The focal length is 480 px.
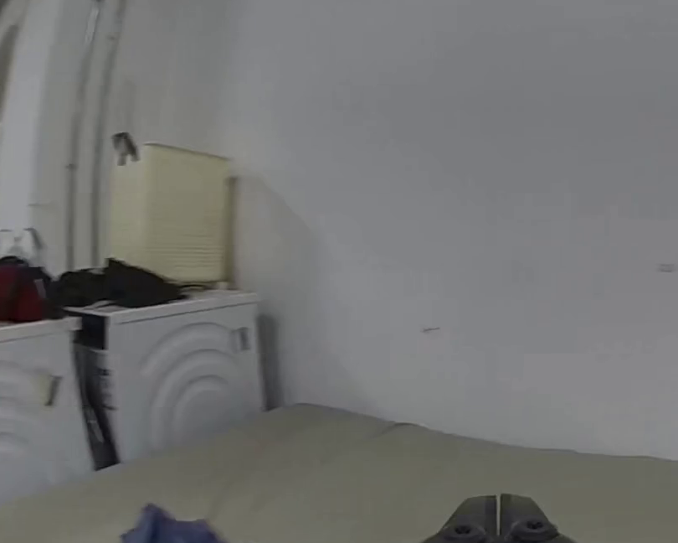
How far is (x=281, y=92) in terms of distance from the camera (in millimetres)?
1725

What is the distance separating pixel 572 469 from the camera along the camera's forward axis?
2.966 feet

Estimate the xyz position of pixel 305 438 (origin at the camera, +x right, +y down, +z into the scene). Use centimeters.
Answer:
(-10.4, 43.3, 122.2)

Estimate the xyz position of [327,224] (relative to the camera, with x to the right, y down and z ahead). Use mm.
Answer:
(-40, -152, 1584)

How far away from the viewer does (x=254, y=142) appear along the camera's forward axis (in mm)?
1818

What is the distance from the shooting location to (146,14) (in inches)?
82.38

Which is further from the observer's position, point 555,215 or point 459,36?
point 459,36

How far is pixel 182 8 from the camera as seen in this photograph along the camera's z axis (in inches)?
87.13

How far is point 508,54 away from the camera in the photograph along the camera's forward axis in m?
1.184

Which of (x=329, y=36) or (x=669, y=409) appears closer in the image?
(x=669, y=409)

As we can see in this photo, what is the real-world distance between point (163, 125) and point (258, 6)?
0.766m

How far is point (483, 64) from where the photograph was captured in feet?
4.043

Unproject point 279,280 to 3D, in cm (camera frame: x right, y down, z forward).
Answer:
(-21.4, 3.0, 172.9)

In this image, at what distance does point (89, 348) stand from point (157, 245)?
44.4 cm

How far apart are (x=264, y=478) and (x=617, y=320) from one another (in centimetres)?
91.7

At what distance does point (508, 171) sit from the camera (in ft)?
3.913

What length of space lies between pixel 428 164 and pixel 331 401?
32.94 inches

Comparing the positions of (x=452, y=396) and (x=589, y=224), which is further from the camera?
(x=452, y=396)

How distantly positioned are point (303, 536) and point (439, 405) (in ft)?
2.265

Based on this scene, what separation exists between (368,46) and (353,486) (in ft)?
4.266

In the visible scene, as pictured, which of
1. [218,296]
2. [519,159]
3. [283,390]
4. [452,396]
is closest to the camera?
[519,159]

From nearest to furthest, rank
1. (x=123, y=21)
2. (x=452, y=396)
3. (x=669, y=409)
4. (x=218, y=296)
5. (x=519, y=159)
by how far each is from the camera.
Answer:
(x=669, y=409) → (x=519, y=159) → (x=452, y=396) → (x=218, y=296) → (x=123, y=21)

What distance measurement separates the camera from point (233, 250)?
1.892m
